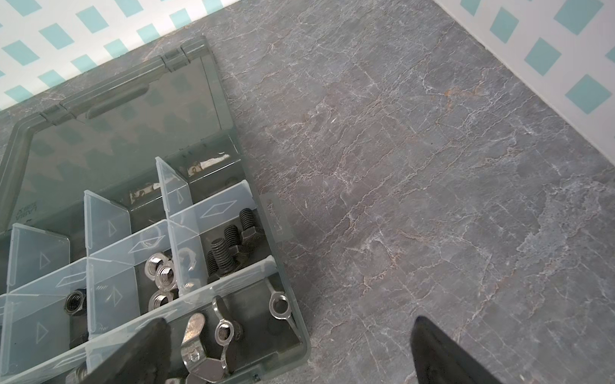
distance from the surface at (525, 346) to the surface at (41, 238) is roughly 43 centimeters
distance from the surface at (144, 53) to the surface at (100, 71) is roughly 8 centimeters
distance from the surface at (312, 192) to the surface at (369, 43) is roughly 21 centimeters
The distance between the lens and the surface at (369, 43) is 33 centimeters.
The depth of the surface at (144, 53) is 38 centimeters.
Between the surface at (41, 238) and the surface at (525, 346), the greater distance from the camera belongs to the surface at (41, 238).
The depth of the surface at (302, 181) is 27 centimeters.
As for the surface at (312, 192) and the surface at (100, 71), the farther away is the surface at (100, 71).
